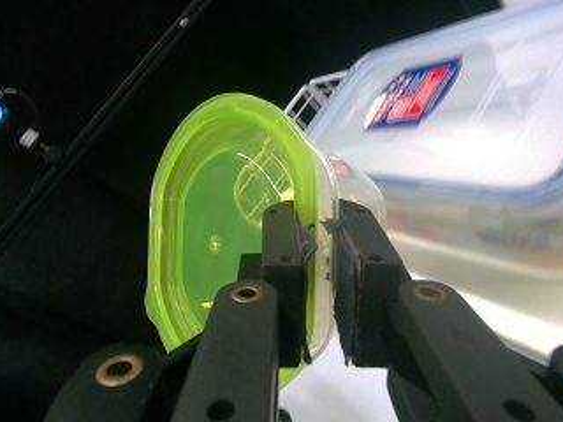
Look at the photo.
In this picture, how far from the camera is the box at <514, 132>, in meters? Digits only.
0.155
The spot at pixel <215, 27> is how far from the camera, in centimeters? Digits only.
118.9
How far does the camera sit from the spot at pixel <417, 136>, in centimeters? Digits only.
19.5
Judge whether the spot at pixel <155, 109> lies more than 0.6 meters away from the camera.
Yes
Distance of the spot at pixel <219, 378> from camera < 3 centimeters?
No
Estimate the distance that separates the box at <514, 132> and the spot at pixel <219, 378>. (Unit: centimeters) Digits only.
15.5
